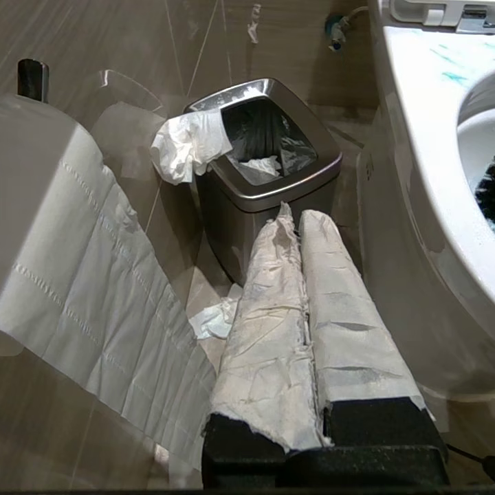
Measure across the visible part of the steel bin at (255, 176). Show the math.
Real size ≈ 22.2 cm
Endpoints: (199, 199), (337, 144)
Apparent size = √((337 − 199)² + (199 − 144)²) = 149 px
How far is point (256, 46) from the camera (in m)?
1.019
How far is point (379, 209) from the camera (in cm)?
82.1
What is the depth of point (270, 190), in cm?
60.4
